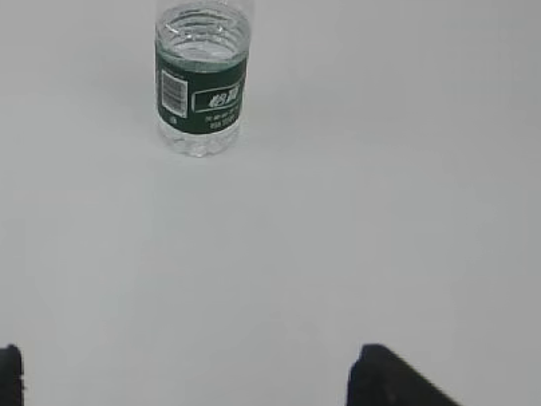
**Question:** tell me up or down in the wrist image to point at the bottle @ (204, 20)
**Answer:** up

**Question:** Is the gripper currently to the right of the bottle @ (204, 20), so that it must move left? Answer yes or no.
**Answer:** No.

**Question:** Distance the end effector must still advance to draw level with the bottle @ (204, 20) (centimetres)? A rough figure will do. Just the number.
**Answer:** 30

